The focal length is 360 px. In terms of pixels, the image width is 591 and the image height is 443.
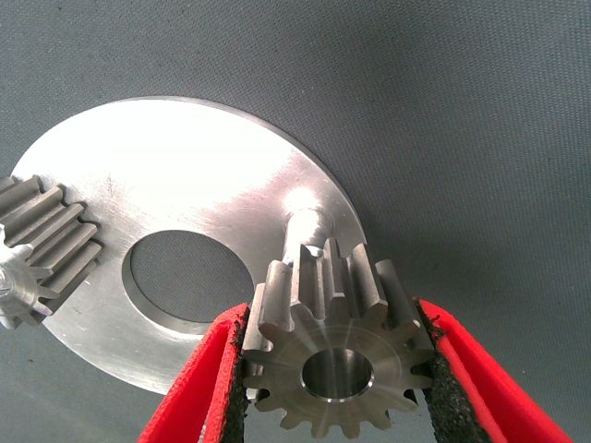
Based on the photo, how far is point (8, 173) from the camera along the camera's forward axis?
0.403 ft

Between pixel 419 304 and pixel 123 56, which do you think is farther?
pixel 123 56

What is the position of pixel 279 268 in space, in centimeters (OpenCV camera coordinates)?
(-0.4, 1.0, 8.7)

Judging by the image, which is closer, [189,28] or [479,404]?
[479,404]

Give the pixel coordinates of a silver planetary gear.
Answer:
[337,354]

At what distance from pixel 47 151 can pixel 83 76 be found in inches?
1.04

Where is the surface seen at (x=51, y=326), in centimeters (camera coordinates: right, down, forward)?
(-10.3, 4.1, 14.8)

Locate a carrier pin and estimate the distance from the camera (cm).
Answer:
(302, 230), 10.9 cm

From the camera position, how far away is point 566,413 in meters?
0.171

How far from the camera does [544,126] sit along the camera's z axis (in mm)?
108

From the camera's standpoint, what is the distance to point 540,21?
9.5 cm

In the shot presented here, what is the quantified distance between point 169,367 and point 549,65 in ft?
0.586

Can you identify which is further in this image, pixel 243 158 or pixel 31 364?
pixel 31 364

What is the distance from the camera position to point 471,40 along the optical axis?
98 millimetres

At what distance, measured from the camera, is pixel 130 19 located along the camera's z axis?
99 mm

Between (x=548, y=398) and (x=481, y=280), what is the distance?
83 millimetres

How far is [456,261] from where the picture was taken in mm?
132

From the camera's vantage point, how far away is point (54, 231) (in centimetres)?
10.5

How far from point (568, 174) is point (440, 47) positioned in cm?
6.1

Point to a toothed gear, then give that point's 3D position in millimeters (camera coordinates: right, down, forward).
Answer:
(37, 245), at (-72, 5, 98)
